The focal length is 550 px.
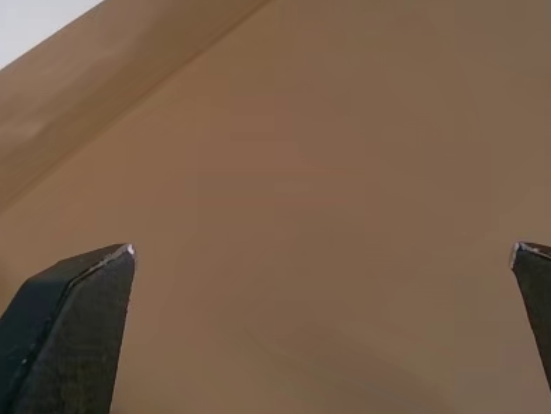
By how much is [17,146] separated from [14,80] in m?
0.024

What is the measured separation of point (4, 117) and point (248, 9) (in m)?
0.124

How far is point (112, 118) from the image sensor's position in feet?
0.739

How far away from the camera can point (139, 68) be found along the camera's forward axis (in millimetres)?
232

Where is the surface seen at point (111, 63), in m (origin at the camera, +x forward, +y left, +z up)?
(0.224, 0.067, 0.058)

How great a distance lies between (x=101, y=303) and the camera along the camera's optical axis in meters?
0.084

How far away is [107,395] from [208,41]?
19.8 cm

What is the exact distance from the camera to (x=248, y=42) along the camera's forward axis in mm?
250

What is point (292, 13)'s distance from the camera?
0.852ft

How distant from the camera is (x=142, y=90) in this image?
0.233 m

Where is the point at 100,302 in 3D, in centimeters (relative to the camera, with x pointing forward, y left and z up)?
(8.3, 2.6, -1.4)

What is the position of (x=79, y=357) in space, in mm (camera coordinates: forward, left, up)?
(73, 26, -20)

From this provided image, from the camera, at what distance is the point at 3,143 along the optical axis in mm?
201

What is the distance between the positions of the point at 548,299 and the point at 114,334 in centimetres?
7.1

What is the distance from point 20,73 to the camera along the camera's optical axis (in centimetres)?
20.5

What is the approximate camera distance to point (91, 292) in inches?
3.14
